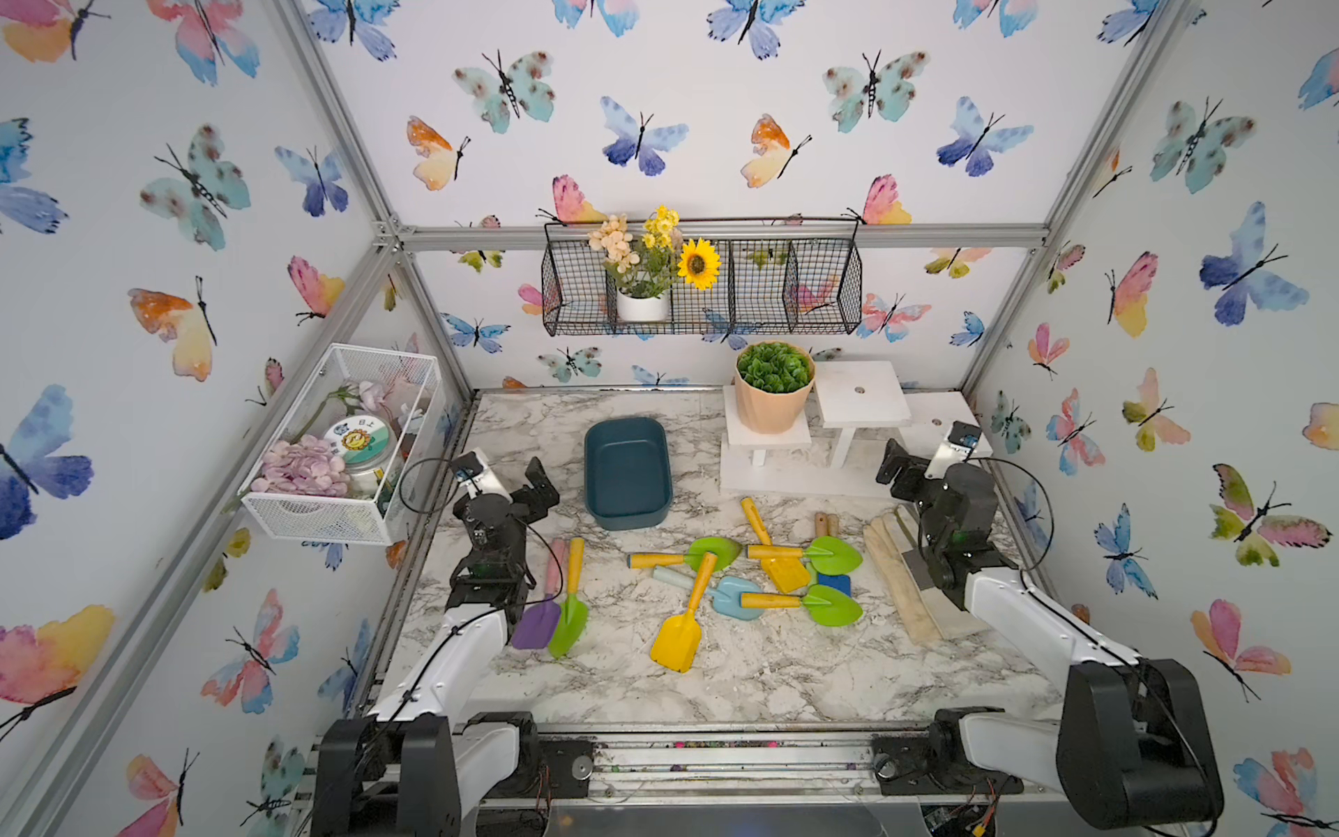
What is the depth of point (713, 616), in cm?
90.0
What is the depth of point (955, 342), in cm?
116.5
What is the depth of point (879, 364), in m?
0.963
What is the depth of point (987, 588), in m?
0.590
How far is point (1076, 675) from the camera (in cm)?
43.6
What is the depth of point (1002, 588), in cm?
57.9
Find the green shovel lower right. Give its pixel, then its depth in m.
(828, 604), 0.889 m
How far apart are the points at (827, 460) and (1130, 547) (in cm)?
49.9
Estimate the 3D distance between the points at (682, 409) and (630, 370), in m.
0.158
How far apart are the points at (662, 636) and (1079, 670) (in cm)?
59.2
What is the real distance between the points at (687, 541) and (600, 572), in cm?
16.9
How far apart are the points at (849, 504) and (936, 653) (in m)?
0.301
